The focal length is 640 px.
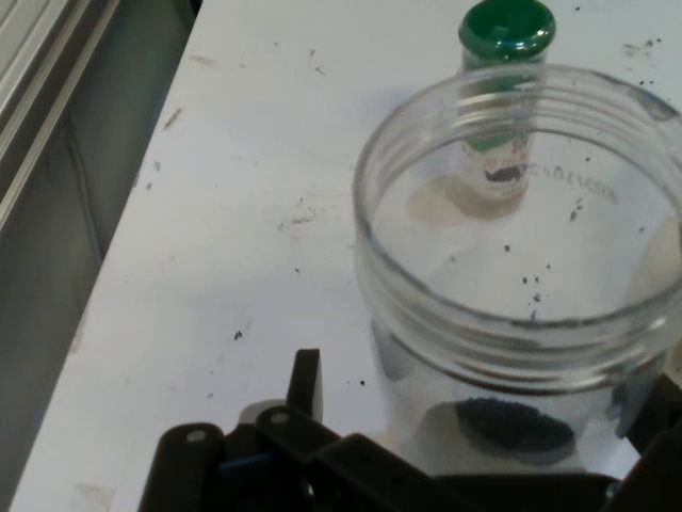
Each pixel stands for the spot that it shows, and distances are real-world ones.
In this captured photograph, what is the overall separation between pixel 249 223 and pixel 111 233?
1.498 ft

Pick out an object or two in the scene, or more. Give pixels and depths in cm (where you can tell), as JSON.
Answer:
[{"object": "jar", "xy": [522, 277], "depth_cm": 30.8}, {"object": "spice bottle", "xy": [503, 96]}]

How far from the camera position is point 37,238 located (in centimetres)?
61.3

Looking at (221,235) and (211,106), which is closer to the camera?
(221,235)

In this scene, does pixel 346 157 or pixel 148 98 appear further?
pixel 148 98

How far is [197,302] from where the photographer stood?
32.9cm

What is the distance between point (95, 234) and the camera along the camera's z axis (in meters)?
0.720

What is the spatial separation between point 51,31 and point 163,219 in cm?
24.0

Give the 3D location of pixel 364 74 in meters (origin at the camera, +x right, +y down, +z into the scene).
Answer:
(0.015, -0.116, 0.408)

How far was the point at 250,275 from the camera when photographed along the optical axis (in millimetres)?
333

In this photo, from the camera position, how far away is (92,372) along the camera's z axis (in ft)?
1.034

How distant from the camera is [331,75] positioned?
1.351ft

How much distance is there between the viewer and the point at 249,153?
0.384 metres

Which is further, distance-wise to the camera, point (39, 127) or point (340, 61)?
point (39, 127)

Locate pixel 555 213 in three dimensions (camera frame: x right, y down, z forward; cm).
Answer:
(10.8, -2.2, 32.5)

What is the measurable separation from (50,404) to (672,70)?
14.79 inches

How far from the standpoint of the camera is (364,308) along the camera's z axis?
12.27 inches

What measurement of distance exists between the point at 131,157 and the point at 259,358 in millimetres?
549
